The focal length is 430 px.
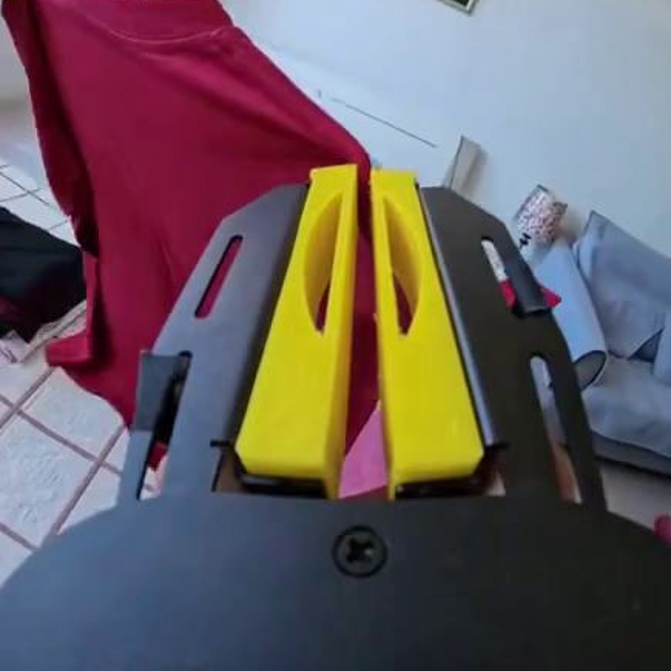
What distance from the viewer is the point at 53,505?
0.600 metres

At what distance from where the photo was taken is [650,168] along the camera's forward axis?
2.050 metres

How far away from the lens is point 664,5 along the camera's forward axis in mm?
1495

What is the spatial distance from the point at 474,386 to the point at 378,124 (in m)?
2.422

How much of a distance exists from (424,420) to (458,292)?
1.10 inches

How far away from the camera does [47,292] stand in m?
0.758

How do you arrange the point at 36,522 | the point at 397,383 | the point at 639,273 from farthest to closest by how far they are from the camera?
1. the point at 639,273
2. the point at 36,522
3. the point at 397,383

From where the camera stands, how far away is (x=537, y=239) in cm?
222.5

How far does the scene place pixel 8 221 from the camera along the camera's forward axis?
772 mm

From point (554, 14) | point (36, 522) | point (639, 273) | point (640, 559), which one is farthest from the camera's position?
point (639, 273)

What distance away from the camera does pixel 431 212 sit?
0.097m

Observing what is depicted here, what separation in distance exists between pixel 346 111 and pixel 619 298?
190.3cm

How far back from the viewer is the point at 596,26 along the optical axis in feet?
5.504

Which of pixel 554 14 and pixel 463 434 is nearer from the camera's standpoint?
pixel 463 434

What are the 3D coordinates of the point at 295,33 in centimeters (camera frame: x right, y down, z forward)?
(-25.4, -164.4, 198.1)

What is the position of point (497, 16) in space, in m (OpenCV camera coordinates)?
(0.873, -1.672, 1.764)

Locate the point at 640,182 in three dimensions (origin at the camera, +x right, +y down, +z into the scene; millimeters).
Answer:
(1884, -841, 2109)

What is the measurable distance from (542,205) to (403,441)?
8.039 feet

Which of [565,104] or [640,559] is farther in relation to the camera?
[565,104]

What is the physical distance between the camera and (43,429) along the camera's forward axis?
680mm

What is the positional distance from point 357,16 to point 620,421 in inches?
97.81

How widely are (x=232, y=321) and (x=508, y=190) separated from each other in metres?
2.574
